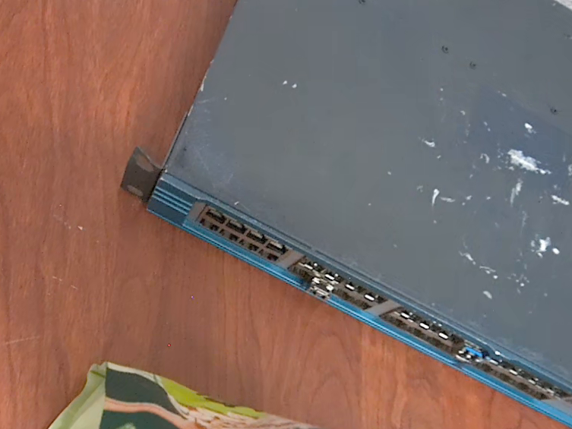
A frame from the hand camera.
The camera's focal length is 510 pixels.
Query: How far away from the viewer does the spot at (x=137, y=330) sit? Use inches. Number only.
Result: 11.5
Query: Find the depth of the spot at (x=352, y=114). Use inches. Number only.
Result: 14.3
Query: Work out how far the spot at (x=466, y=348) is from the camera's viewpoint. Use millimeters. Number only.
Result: 348
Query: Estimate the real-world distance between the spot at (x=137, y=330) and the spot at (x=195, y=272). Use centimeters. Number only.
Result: 5.2
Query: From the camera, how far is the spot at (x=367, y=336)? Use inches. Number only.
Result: 14.1
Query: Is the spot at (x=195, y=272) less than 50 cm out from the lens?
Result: yes
